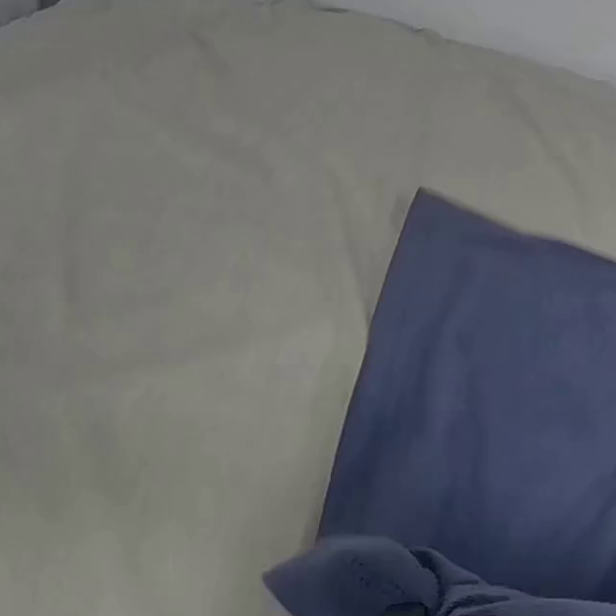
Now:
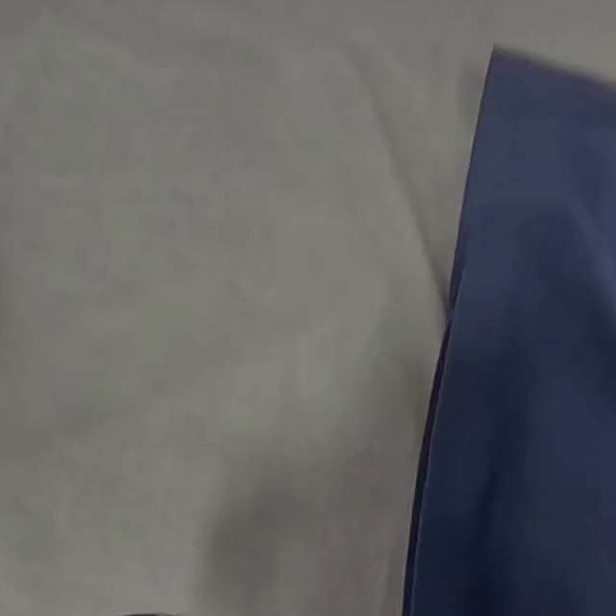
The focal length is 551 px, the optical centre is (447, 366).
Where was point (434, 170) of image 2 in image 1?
[369, 258]
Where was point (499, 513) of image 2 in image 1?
[383, 430]
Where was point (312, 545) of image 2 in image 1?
[278, 437]
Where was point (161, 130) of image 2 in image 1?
[194, 197]
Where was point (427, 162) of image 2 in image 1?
[365, 252]
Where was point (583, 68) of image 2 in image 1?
[476, 205]
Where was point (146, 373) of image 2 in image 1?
[184, 339]
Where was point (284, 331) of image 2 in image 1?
[272, 330]
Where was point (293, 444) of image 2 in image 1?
[272, 387]
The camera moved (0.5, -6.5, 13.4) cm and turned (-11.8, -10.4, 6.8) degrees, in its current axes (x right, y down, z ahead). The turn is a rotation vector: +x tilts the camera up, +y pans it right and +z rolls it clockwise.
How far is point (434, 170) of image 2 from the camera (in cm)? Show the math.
In image 1: (369, 258)
Lens distortion: too large to triangulate
Depth by eye ≈ 22.6 cm
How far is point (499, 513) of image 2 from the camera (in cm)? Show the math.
In image 1: (383, 430)
Lens distortion: small
With the camera's turn undone = (383, 430) rotated by (11.8, 10.4, -6.8) degrees = (485, 317)
Parallax in y = 317 - 513 = -196 px
Pixels from centre = 317 - 366 = -49 px
Depth = (focal length × move down - pixels from centre × move ahead) / parallax = (551 × (-6.5) - (-49) × 13.4) / (-196) = (-3581.5 - (-656.6)) / (-196) = -2924.9 / (-196) = 14.9 cm
